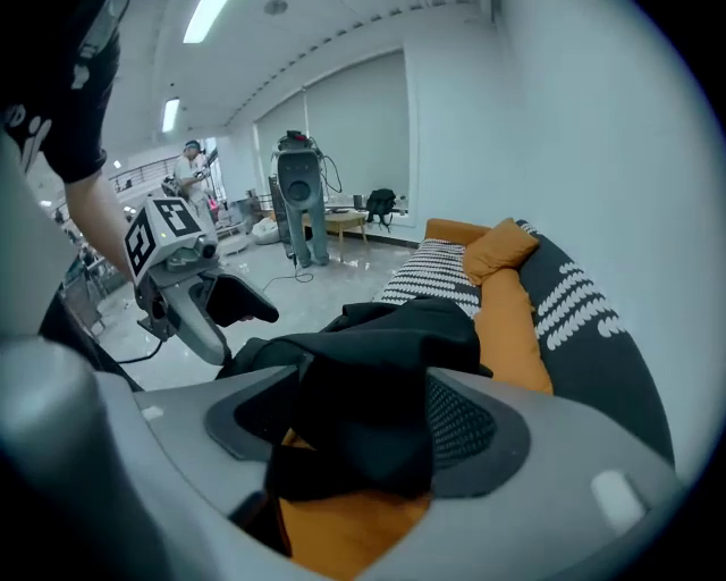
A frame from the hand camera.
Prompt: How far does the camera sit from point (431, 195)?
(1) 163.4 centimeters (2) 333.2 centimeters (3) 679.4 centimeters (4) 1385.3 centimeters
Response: 1

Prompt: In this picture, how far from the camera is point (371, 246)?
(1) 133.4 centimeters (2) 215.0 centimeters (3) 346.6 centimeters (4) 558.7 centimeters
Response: 2

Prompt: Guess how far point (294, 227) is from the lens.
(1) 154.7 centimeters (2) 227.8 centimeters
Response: 1

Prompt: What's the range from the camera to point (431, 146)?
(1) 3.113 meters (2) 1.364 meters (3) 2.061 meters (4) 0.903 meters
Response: 2

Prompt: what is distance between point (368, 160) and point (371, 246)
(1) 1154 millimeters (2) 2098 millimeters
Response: 1

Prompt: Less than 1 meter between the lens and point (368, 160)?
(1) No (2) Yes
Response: 1

